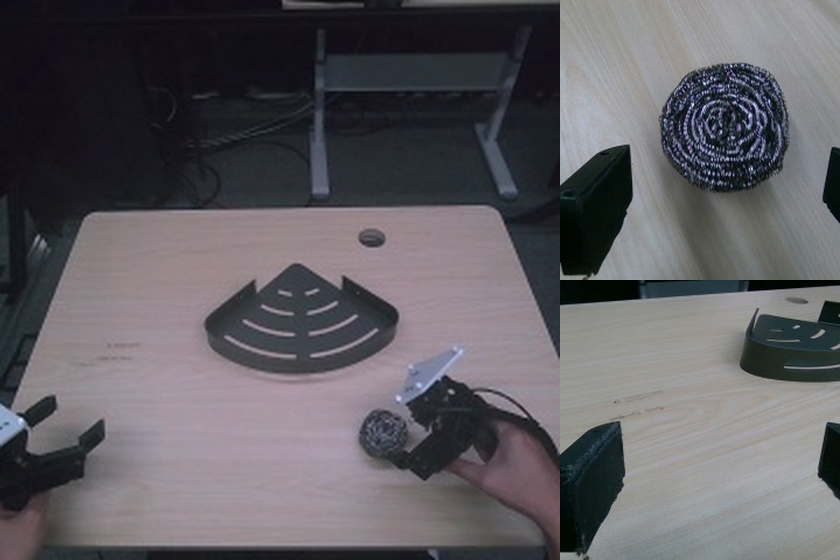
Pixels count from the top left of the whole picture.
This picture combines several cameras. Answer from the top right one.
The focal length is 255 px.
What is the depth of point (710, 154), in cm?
10.5
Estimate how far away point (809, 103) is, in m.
0.147
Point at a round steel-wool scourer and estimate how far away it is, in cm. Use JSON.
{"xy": [725, 126], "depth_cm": 10.6}
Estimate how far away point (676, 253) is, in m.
0.133
